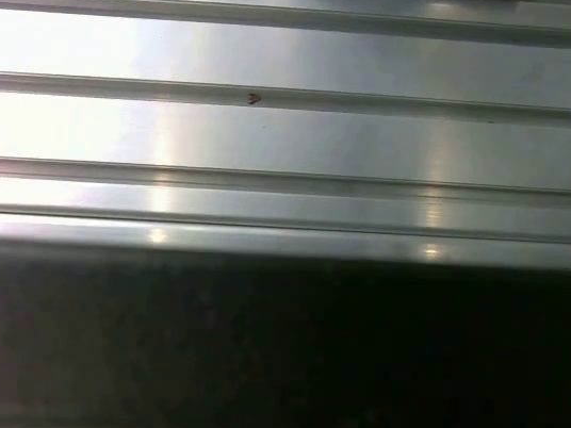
Question: What depth does the camera see the spot at <9, 128> at?
Answer: 19.7 cm

Question: Give an estimate of the distance between the spot at <544, 165> and the spot at <82, 32>.
Answer: 22.9 cm

Question: Between the spot at <315, 194> and the spot at <512, 61>, how far is it?
Answer: 11.6 cm

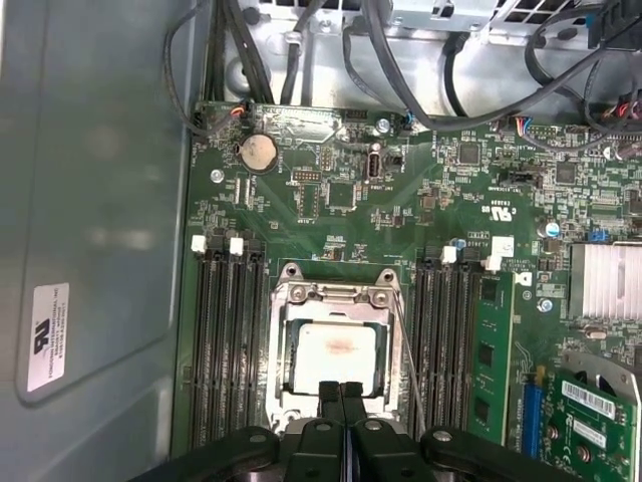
Question: What depth does the camera see the spot at <42, 87> at?
Answer: 10.8 cm

Question: Give an estimate of the distance between the spot at <110, 193> and the spot at <42, 87>.
Answer: 4.8 cm

Question: Between the spot at <116, 119> and the spot at <321, 333>, how far is it?
Answer: 14.3 cm

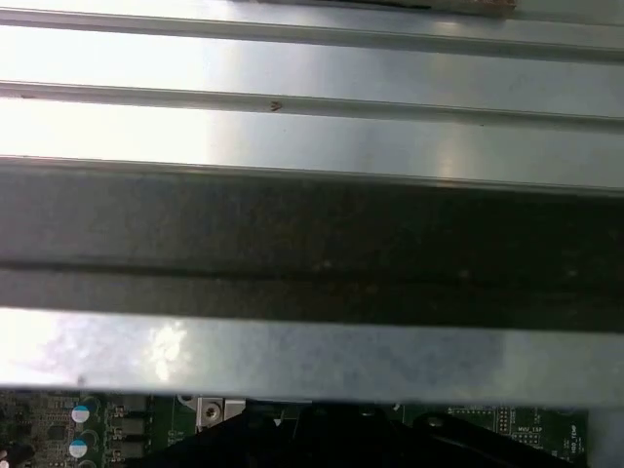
Question: What depth does the camera see the spot at <457, 73> at?
Answer: 21.3 cm

Question: Give an estimate of the distance between the spot at <17, 135> and the spot at <51, 96>.
Answer: 2.7 cm

Question: Between the spot at <457, 73> and the spot at <88, 68>, how far is it?
Answer: 20.2 cm

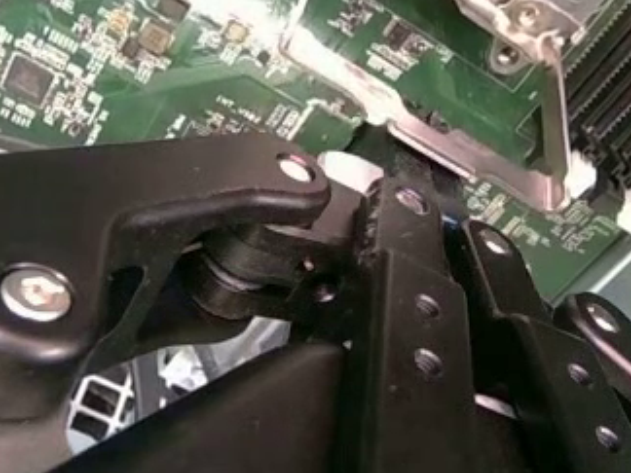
Question: What depth does the camera see the spot at <415, 261> at?
Answer: 10.9 cm

Question: Give an estimate of the distance between the spot at <92, 195> and the spot at <415, 261>.
Answer: 4.5 cm

Question: Between the spot at <520, 41> and the spot at <287, 376>, how far is it?
Answer: 13.2 cm

